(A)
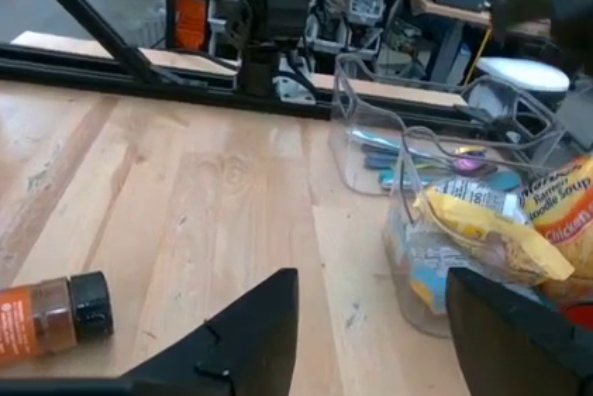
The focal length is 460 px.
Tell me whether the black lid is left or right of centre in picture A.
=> Left
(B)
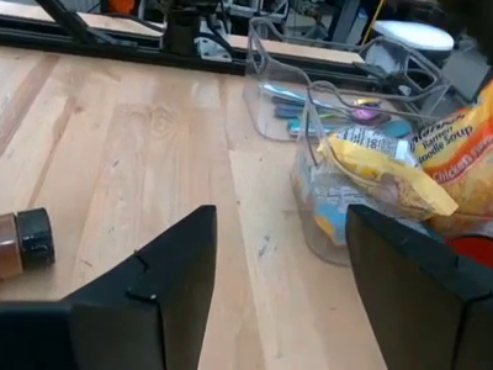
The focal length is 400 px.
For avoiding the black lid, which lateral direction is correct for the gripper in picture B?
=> Right
